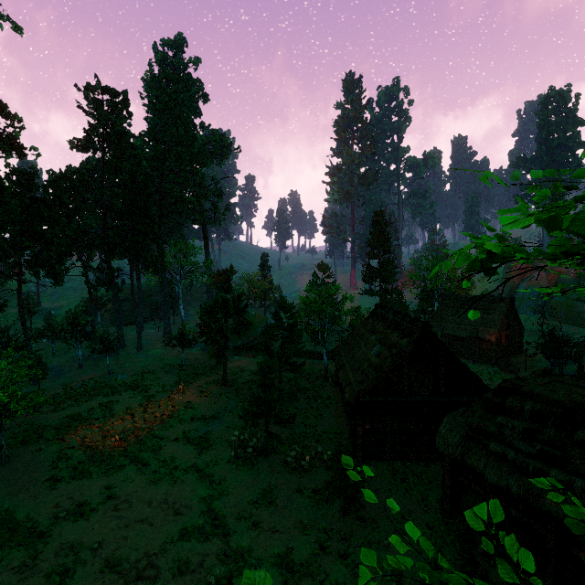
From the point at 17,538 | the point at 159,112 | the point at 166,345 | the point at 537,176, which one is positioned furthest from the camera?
the point at 159,112

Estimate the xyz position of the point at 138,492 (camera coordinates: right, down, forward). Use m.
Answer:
(-8.01, 10.39, 15.21)

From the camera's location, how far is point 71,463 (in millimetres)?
17516

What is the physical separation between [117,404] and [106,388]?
6238mm

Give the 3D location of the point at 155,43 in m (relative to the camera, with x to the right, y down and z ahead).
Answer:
(-25.77, -46.97, 55.16)

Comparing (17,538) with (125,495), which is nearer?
(17,538)

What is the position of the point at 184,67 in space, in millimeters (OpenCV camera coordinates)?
(-21779, -45304, 58812)

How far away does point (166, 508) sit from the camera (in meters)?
14.2

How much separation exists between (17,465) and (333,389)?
2260cm

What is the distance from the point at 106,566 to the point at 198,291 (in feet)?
218

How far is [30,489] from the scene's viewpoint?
1534 centimetres

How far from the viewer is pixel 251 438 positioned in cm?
1842

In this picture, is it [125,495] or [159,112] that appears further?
[159,112]

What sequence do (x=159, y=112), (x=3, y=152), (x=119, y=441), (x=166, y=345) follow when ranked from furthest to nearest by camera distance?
(x=159, y=112) > (x=166, y=345) > (x=3, y=152) > (x=119, y=441)

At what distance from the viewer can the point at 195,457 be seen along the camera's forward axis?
18047 millimetres

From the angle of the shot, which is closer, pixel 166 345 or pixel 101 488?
pixel 101 488

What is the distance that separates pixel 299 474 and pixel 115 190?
4495cm

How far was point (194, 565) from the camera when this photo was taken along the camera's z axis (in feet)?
37.5

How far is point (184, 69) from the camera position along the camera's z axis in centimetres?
6041

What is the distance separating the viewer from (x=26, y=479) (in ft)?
51.7

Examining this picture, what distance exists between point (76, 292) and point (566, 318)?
10345 centimetres

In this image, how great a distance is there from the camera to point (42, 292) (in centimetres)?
7200

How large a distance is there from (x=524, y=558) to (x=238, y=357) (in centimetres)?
3839
